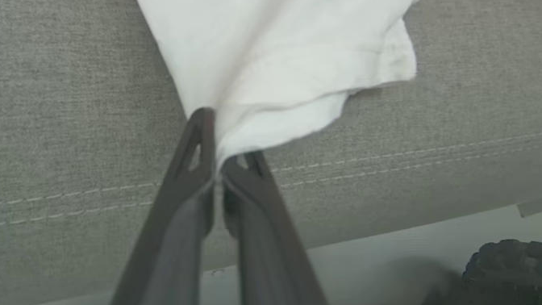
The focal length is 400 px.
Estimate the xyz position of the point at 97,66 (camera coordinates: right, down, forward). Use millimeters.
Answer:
(-65, -32, 139)

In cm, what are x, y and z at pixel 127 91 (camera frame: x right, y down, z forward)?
(-5.5, -2.3, 14.4)

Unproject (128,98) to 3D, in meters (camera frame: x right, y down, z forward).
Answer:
(-0.054, -0.021, 0.144)

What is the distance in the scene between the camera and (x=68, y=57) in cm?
13.5

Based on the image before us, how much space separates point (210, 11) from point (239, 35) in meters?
0.014

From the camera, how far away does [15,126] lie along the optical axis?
0.127m

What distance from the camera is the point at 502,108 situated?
0.758ft

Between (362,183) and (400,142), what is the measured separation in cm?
2.8

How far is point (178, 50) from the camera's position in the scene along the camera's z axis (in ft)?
0.435

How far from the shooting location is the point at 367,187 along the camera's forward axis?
207mm

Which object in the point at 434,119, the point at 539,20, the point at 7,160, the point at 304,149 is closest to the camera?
the point at 7,160

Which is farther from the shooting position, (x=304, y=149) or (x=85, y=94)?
(x=304, y=149)

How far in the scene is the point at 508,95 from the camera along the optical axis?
232mm

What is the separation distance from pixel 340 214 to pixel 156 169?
96mm

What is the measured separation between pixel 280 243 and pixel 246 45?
0.082 metres

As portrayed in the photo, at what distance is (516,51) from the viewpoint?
0.235m

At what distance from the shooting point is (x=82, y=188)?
0.141 metres

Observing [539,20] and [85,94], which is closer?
[85,94]

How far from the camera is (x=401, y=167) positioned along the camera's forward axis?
0.212m

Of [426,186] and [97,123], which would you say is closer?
[97,123]

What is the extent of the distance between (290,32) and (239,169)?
6.7 centimetres

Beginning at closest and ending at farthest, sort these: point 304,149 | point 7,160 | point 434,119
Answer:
point 7,160 → point 304,149 → point 434,119

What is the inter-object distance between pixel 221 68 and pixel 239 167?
0.057 metres
